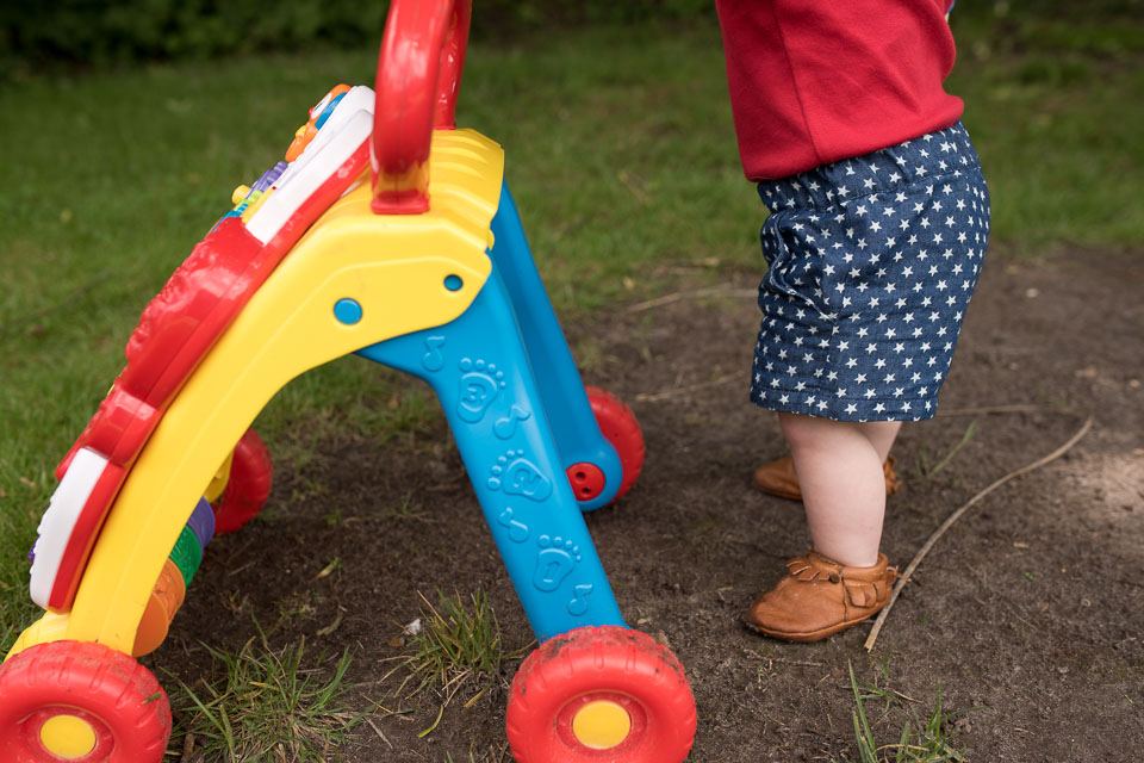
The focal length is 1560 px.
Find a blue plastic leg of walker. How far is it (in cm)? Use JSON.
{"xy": [511, 460], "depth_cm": 84.8}
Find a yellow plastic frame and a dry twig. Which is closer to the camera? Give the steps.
Yellow plastic frame: pixel (280, 355), depth ≈ 82.7 cm
Dry twig: pixel (959, 514), depth ≈ 114.1 cm
Depths: 82.7 < 114.1
Closer: yellow plastic frame
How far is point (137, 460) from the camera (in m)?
0.843
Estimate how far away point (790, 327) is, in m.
0.954
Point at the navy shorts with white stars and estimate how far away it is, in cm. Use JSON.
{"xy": [870, 279], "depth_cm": 93.3}
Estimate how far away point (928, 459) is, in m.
1.225
